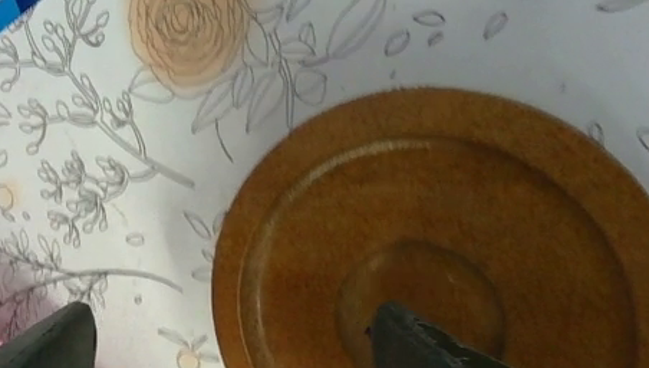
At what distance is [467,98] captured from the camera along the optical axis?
0.137 meters

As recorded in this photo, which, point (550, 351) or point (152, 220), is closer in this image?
point (550, 351)

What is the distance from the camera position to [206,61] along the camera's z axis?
0.171m

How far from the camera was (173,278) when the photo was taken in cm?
18.4

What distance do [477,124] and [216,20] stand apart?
75mm

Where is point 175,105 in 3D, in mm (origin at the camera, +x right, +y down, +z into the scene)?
(-43, -22, 176)

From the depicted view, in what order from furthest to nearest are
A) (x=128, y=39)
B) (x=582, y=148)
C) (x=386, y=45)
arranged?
(x=128, y=39)
(x=386, y=45)
(x=582, y=148)

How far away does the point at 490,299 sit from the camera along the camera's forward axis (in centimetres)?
14.5

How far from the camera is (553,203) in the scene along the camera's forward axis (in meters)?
0.135

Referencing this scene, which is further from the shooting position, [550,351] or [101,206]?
[101,206]

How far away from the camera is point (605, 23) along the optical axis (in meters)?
0.137

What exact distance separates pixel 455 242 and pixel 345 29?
0.188 feet

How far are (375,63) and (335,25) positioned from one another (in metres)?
0.014

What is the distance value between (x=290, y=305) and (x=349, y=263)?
0.020 metres

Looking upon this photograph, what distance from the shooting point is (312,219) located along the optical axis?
0.510 feet

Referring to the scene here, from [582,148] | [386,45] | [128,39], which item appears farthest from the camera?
[128,39]

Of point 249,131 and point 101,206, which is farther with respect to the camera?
point 101,206

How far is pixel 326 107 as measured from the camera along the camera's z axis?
0.526 feet

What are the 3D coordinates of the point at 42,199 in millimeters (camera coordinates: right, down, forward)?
(-96, 5, 200)

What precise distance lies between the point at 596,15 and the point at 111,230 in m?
0.142

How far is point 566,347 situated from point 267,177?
3.04 inches

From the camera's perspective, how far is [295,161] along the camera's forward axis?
15.2cm

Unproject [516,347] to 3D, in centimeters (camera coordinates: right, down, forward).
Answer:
(4.2, 3.7, 14.3)
